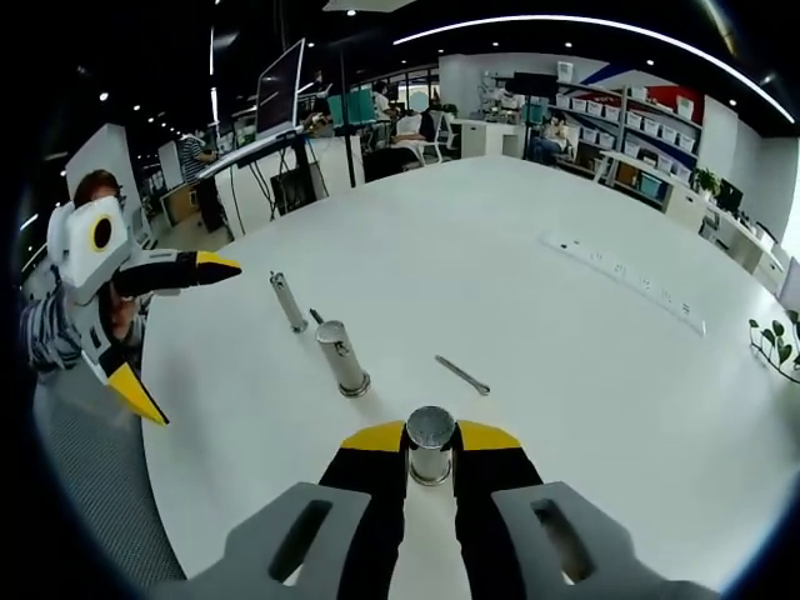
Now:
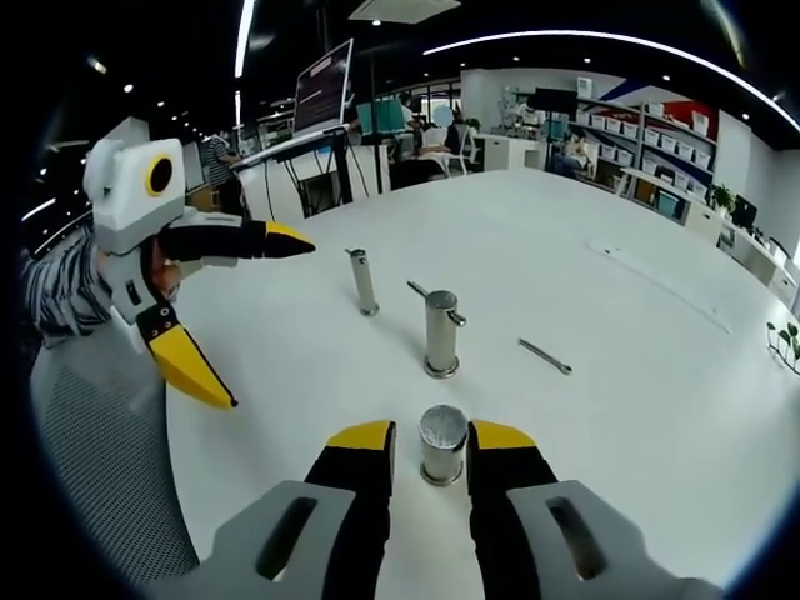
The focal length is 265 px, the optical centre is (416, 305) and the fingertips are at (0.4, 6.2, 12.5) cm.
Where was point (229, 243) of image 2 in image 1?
[168, 276]
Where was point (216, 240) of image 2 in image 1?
[158, 275]
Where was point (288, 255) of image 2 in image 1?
[218, 280]
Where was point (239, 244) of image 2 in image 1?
[176, 276]
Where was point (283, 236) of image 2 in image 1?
[211, 265]
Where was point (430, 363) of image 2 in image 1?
[341, 383]
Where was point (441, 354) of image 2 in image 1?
[350, 374]
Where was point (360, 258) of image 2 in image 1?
[279, 282]
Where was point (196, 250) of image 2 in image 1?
[144, 286]
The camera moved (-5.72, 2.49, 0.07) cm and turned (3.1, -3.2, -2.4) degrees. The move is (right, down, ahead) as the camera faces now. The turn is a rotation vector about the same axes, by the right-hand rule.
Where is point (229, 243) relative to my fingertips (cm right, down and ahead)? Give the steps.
Same point in image 1: (168, 276)
Lens distortion: noticeable, but triangulation still works here
Corrected for the turn = (168, 276) rotated by (-3.1, 3.2, 2.4) degrees = (197, 282)
Parallax in y = 282 - 243 = 39 px
Pixels from centre = 282 - 305 = -23 px
Depth = (focal length * move down - pixels from centre * move ahead) / parallax = (265 * 2.49 - (-23) * 0.07) / 39 = (659.85 - (-1.61)) / 39 = 661.46 / 39 = 17.0 cm
Right of the camera ≈ -15.0 cm
Down from the camera ≈ -5.0 cm
From the fingertips = (right, down, depth) - fingertips = (-15.0, -5.0, 17.0) - (0.4, 6.2, 12.5) = (-15.4, -11.2, 4.5) cm
Between the fingers? no
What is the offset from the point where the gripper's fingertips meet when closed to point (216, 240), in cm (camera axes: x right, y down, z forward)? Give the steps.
Same point in image 1: (158, 275)
Lens distortion: noticeable, but triangulation still works here
Corrected for the turn = (158, 275) rotated by (-3.1, 3.2, 2.4) degrees = (188, 281)
Parallax in y = 281 - 240 = 41 px
Pixels from centre = 281 - 305 = -24 px
Depth = (focal length * move down - pixels from centre * move ahead) / parallax = (265 * 2.49 - (-24) * 0.07) / 41 = (659.85 - (-1.68)) / 41 = 661.53 / 41 = 16.1 cm
Right of the camera ≈ -15.8 cm
Down from the camera ≈ -5.1 cm
From the fingertips = (right, down, depth) - fingertips = (-15.8, -5.1, 16.1) - (0.4, 6.2, 12.5) = (-16.2, -11.3, 3.6) cm
Between the fingers? no
